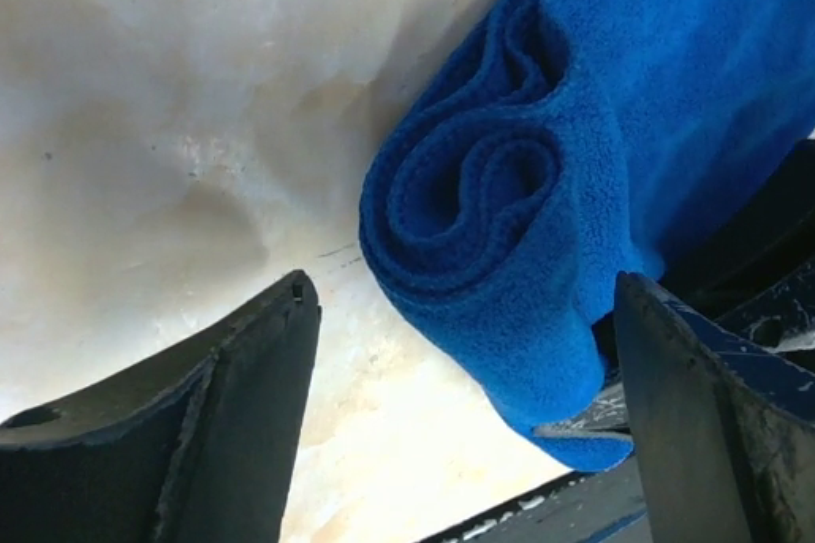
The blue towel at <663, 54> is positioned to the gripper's right.
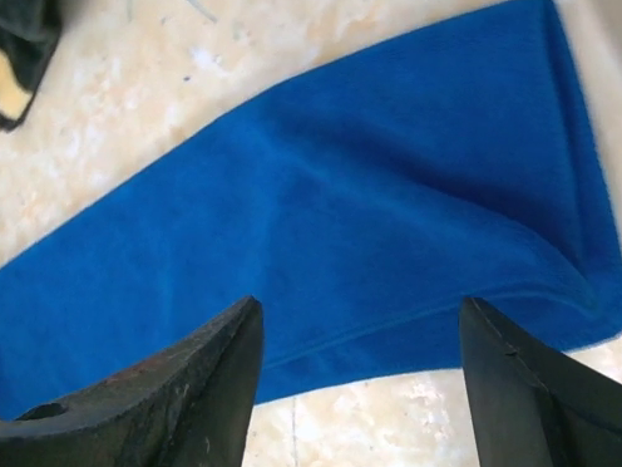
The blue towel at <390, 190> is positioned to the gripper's right.
